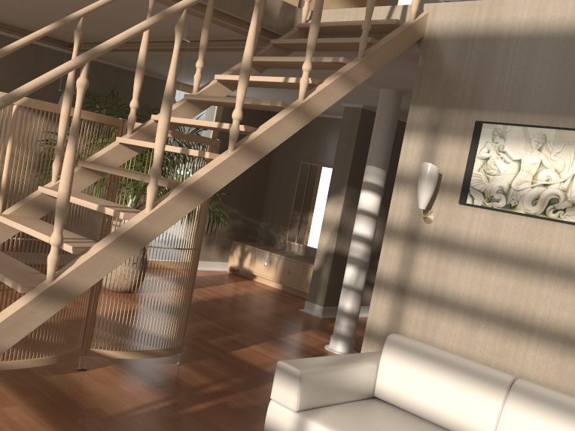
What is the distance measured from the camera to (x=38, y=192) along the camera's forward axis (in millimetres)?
3578

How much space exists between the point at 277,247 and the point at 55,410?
6.10m

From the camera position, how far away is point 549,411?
3030 millimetres

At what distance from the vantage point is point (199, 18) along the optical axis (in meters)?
4.79

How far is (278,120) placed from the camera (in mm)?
3442

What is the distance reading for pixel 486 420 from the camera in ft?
10.5

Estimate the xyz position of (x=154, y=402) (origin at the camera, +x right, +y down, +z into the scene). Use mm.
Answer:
(-798, 1125, 3974)

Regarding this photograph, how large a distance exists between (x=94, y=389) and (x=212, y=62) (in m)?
3.39

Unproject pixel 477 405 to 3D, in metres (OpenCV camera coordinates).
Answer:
(0.91, 0.92, 3.23)

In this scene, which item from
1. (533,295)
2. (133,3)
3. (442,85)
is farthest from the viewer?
(133,3)

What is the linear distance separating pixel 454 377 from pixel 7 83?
18.4 feet

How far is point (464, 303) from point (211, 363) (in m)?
2.03

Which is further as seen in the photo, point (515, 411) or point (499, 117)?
point (499, 117)

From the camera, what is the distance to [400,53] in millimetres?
4066

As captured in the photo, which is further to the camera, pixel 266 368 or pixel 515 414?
pixel 266 368

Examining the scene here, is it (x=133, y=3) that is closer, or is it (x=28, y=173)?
(x=133, y=3)

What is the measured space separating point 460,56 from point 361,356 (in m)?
1.86

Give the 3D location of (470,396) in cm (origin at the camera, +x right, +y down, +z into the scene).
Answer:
(89, 88, 327)

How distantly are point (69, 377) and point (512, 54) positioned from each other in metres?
3.26

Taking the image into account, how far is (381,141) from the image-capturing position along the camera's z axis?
19.5 feet

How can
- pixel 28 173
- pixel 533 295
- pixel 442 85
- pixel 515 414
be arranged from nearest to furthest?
pixel 515 414
pixel 533 295
pixel 442 85
pixel 28 173

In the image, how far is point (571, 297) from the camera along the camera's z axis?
346cm

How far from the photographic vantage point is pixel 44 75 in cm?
254
